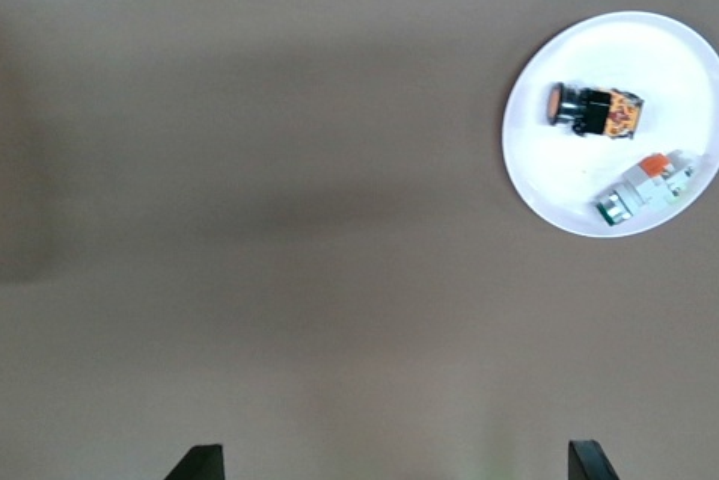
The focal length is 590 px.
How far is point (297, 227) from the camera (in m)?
0.53
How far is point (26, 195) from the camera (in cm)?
51.5
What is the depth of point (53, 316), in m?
0.57
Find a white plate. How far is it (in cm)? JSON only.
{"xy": [644, 53], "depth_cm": 45.8}
